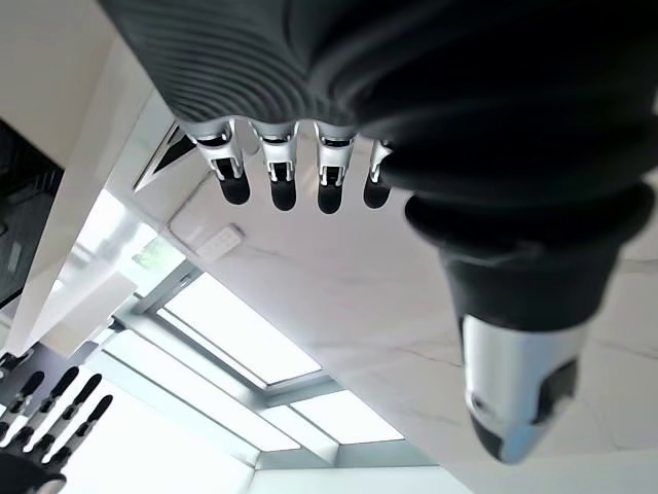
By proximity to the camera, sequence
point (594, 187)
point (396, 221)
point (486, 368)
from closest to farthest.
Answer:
1. point (594, 187)
2. point (486, 368)
3. point (396, 221)

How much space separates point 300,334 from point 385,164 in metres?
1.291

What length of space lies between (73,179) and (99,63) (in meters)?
0.131

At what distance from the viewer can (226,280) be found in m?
1.240

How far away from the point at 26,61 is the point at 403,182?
410 mm

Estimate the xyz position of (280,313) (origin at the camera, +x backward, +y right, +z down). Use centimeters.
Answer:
(-126.8, -22.0, 18.7)

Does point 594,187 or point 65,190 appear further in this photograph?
point 65,190

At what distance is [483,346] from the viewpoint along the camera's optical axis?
0.075m

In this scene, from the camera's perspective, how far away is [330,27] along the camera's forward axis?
5.5 cm

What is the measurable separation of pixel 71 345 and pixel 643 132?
1.387 meters

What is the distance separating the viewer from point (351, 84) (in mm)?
61

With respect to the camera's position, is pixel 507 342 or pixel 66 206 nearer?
pixel 507 342

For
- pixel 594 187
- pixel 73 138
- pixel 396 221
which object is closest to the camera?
pixel 594 187

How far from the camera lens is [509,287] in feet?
0.207

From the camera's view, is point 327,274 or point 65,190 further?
point 327,274

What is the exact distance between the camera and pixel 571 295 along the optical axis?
62 mm

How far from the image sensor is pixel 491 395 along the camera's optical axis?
7.7 centimetres

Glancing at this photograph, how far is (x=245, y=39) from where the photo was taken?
65mm

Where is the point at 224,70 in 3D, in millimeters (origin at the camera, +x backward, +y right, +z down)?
(-74, -26, -45)

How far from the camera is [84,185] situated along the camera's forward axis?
13.03 inches

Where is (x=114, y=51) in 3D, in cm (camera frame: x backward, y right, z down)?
(-23.5, -16.3, -15.8)

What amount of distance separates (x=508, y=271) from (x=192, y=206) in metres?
1.096

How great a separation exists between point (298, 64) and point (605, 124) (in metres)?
0.055
